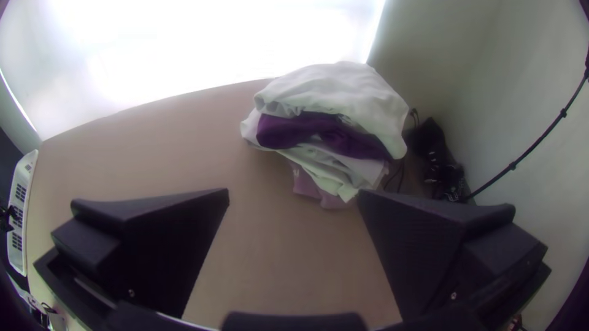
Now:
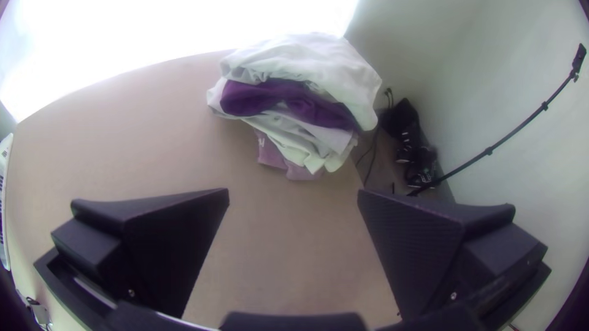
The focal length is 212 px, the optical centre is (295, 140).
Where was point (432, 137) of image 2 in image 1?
[458, 155]
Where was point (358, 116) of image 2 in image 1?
[389, 146]
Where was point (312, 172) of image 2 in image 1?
[345, 201]
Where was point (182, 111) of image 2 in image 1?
[216, 141]
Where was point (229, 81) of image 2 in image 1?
[264, 115]
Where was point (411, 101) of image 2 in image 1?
[437, 120]
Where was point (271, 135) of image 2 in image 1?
[305, 167]
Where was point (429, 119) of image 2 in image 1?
[454, 137]
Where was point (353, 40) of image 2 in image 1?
[377, 66]
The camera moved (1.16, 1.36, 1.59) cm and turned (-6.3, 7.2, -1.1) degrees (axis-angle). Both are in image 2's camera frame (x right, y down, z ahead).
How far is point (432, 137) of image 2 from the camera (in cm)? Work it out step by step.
Match in image 1: (458, 155)
Lens distortion: too large to triangulate
Estimated depth ≈ 144.8 cm
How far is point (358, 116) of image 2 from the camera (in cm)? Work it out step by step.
Match in image 1: (389, 146)
Lens distortion: too large to triangulate
Estimated depth ≈ 33.0 cm
